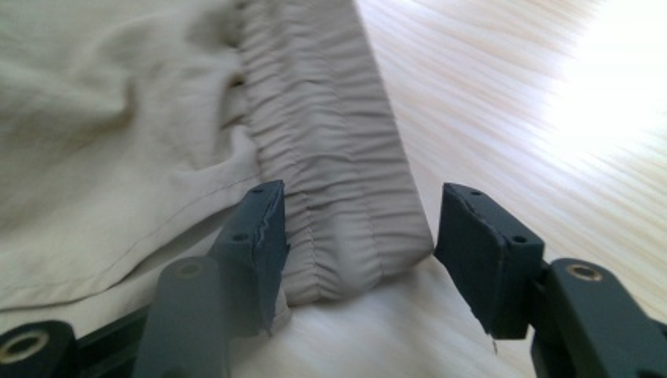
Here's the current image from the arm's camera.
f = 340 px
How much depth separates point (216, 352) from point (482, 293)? Roughly 2.7 cm.
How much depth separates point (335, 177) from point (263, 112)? Roughly 2.4 cm.
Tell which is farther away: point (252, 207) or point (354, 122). Point (354, 122).
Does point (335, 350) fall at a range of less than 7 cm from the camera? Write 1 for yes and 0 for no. 0
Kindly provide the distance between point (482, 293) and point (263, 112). Roughly 9.4 cm.
